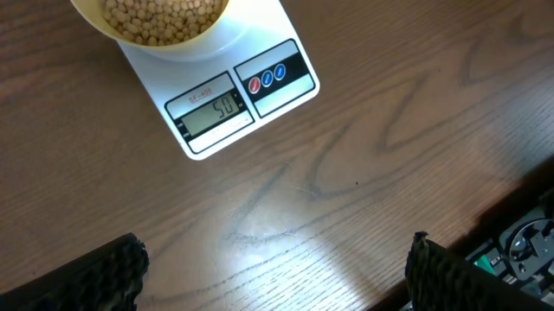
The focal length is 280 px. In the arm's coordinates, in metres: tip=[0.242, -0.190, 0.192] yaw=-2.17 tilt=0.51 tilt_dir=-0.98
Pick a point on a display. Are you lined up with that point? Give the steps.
Display: at (218, 111)
Spot straight below the gripper: (238, 190)
Offset right in the picture ≈ -0.022 m
Offset up in the picture ≈ 0.078 m
Picture right, in the arm's axes = (cos(yaw), sin(yaw)) = (cos(-2.17), sin(-2.17)) = (-0.564, -0.826)
Picture up, in the arm's axes = (-sin(yaw), cos(yaw)) = (0.826, -0.564)
Move = offset right * picture right + offset up * picture up = -0.022 * (-0.564, -0.826) + 0.078 * (0.826, -0.564) = (0.077, -0.026) m
New position = tip + move = (0.242, -0.190) + (0.077, -0.026) = (0.319, -0.216) m
Distance to move = sqrt(0.077^2 + (-0.026)^2) = 0.081 m
Lined up (within 0.02 m)? 0.081 >= 0.02, so no
